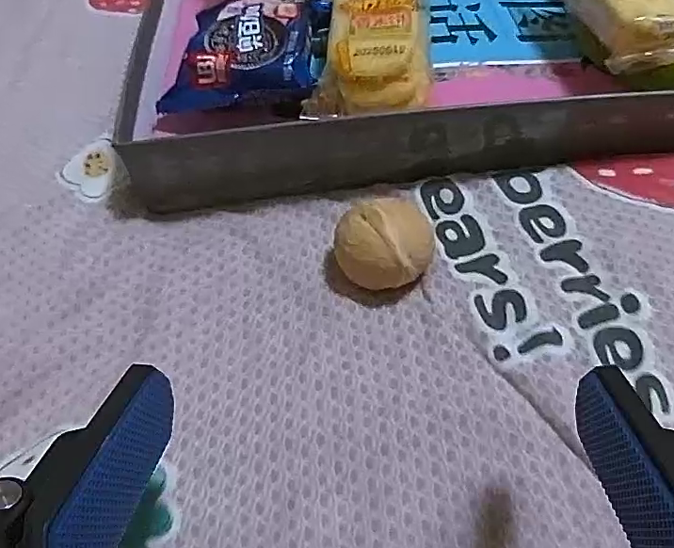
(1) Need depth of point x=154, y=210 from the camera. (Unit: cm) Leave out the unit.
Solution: 22.1
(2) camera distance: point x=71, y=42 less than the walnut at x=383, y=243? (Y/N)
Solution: N
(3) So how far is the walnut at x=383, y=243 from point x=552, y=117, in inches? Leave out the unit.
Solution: 3.3
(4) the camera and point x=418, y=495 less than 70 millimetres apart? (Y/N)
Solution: N
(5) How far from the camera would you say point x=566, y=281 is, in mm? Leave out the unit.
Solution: 187
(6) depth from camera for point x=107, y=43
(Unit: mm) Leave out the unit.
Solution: 282
